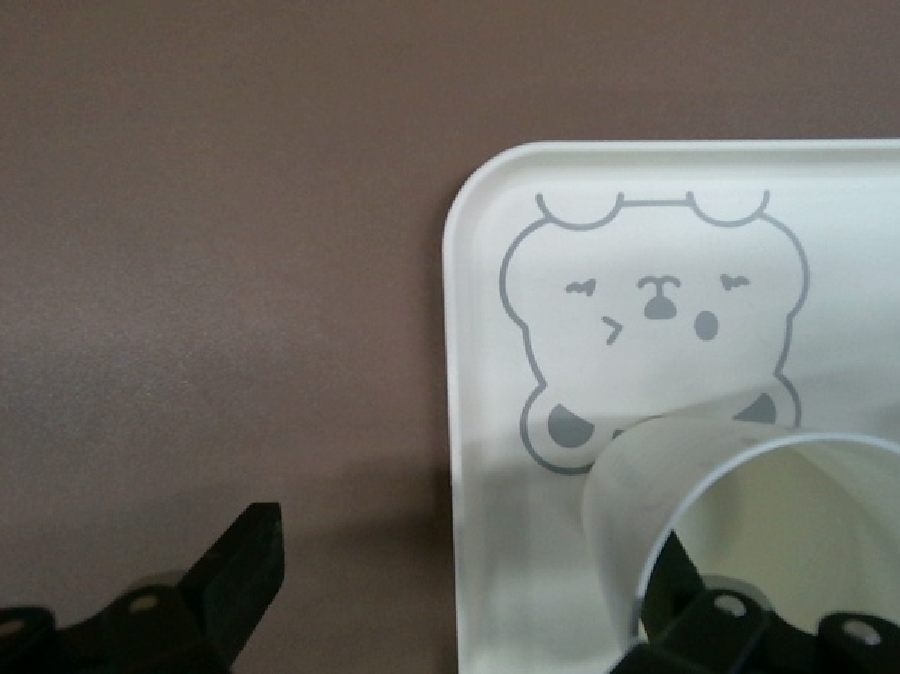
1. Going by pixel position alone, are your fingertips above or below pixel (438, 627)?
above
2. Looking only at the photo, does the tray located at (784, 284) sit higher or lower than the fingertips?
higher
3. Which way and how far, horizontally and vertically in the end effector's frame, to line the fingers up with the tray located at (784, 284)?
right: 10.8 cm and up: 6.9 cm
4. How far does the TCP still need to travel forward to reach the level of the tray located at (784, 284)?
3.9 cm
